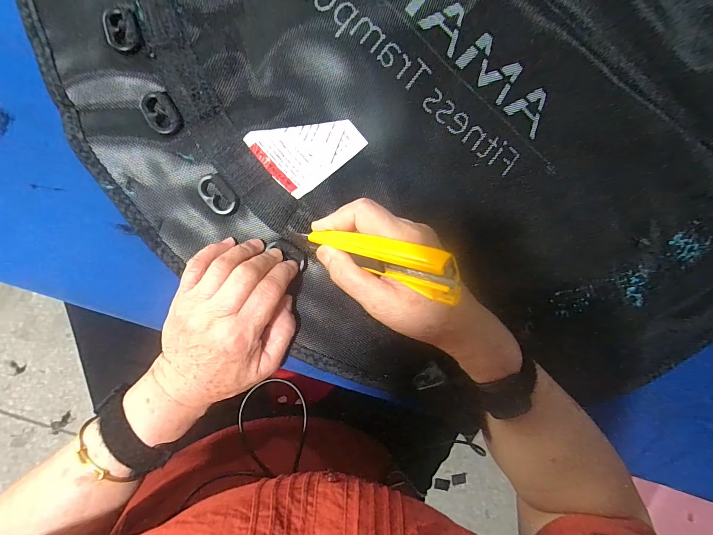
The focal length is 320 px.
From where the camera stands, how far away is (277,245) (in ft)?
0.970

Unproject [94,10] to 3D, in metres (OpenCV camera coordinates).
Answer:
(-0.234, -0.229, 0.281)

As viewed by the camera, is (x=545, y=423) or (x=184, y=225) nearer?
(x=545, y=423)

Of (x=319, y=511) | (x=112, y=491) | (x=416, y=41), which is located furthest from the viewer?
(x=416, y=41)

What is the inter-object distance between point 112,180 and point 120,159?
0.020m

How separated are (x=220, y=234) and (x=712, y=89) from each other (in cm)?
57.2

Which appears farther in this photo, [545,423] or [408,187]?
[408,187]

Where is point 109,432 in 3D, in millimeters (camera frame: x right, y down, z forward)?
(-194, 130, 247)

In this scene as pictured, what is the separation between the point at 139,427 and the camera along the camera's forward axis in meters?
0.249

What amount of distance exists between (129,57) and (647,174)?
1.746 ft

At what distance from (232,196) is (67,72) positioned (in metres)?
0.176

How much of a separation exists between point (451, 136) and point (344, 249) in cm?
18.4

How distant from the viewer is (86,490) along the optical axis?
23.5cm

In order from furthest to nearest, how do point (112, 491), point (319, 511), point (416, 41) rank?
point (416, 41), point (112, 491), point (319, 511)

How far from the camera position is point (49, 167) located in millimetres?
273

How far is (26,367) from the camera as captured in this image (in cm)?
88.8

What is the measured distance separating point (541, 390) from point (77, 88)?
0.470 m

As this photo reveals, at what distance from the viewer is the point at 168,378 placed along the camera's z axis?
258 millimetres

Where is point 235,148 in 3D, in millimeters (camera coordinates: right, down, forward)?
(-113, -111, 294)

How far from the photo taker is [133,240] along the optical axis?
0.280m

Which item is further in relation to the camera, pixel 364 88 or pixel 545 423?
pixel 364 88

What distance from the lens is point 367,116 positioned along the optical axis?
0.311 metres

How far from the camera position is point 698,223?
0.341 metres
